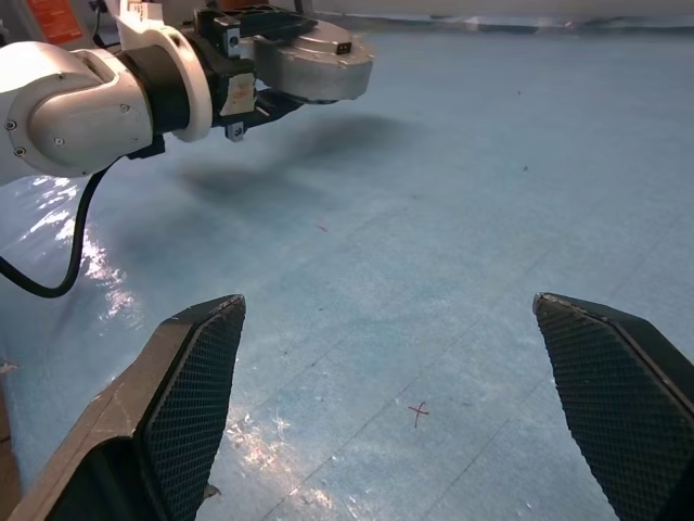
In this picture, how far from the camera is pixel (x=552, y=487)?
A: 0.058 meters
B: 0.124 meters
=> B
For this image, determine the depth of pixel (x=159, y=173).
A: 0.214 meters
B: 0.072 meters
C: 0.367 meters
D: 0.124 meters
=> C
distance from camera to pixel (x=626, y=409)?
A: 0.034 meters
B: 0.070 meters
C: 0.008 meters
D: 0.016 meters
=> B
